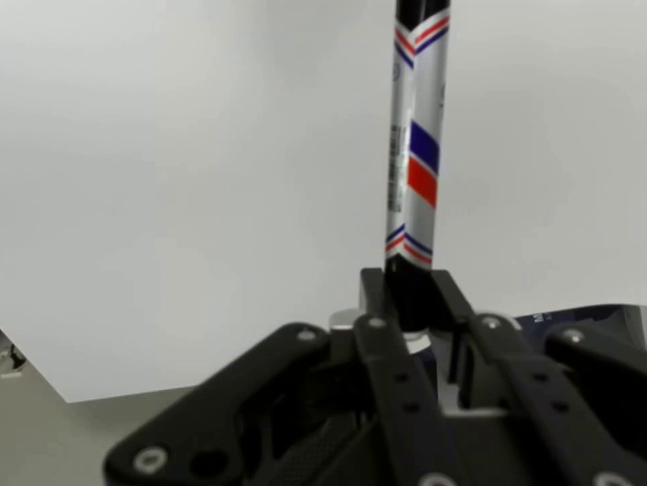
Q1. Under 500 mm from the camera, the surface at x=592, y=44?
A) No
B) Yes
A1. B

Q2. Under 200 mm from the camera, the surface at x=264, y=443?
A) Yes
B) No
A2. A

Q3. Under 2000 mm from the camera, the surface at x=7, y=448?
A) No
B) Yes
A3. B

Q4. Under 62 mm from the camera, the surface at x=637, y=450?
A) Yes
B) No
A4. B

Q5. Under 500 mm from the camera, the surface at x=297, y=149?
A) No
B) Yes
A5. B

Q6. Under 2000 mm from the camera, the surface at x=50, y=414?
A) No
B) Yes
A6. B

